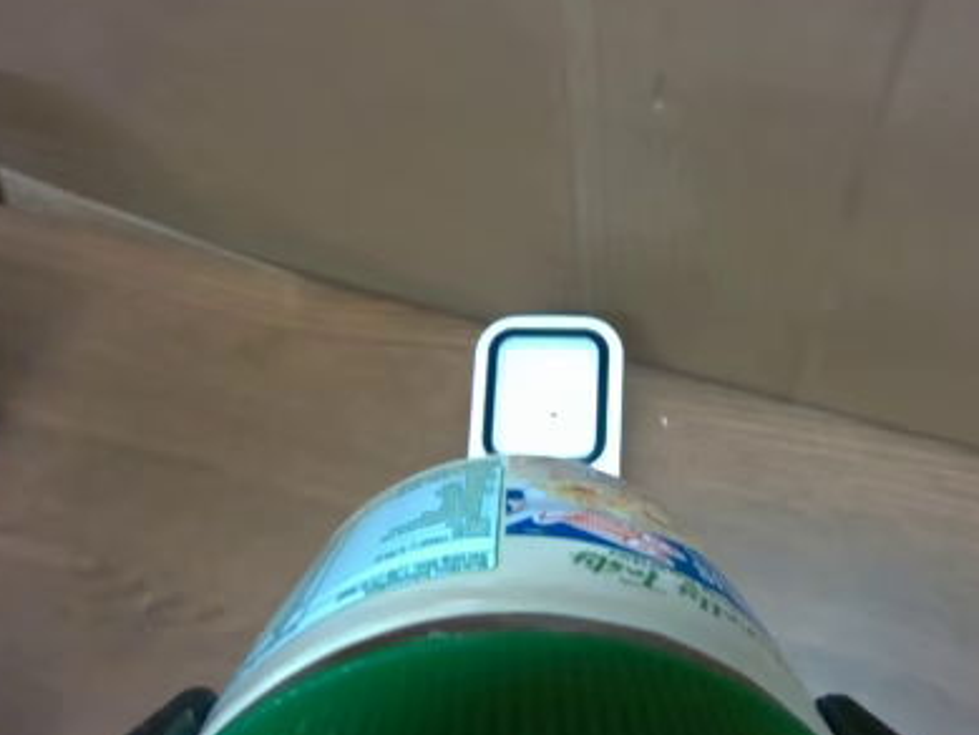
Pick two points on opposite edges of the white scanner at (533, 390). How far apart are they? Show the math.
Actual size ≈ 8.7 cm
Opposite edges: (474, 386), (622, 396)
Size in pixels = √((622 − 474)² + (396 − 386)²) = 148 px
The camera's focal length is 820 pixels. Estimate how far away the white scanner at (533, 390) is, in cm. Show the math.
Depth = focal length × actual size ÷ size in pixels = 820 × 8.7 ÷ 148 = 48.2 cm
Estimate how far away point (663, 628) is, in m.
0.08
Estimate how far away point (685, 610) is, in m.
0.08
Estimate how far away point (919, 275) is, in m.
0.41
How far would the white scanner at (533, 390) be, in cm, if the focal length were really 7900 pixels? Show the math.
Depth = focal length × actual size ÷ size in pixels = 7900 × 8.7 ÷ 148 = 464.4 cm
